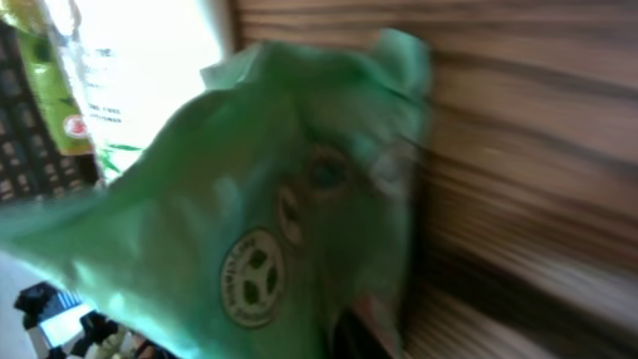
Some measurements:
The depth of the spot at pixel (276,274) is 7.6 cm.
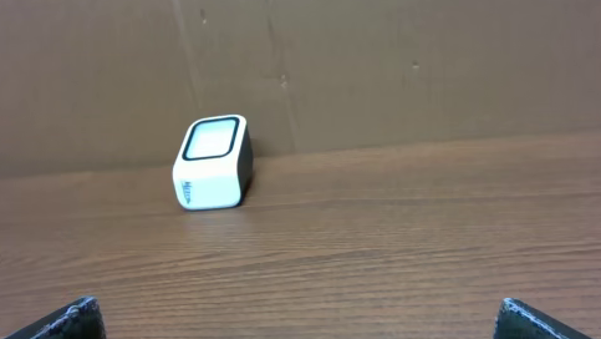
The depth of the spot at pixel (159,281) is 41.6 cm.
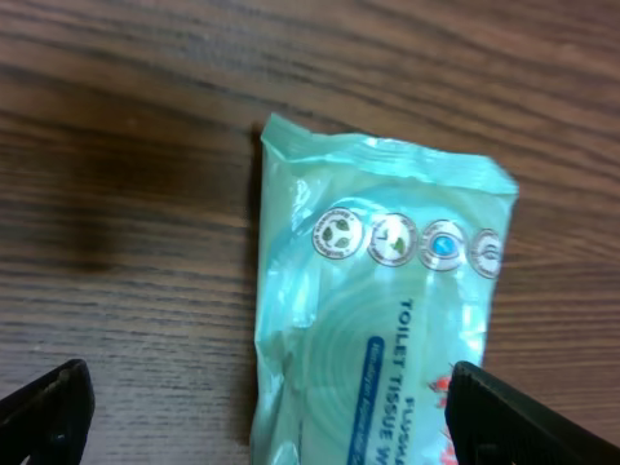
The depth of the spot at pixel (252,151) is 12.2 cm.
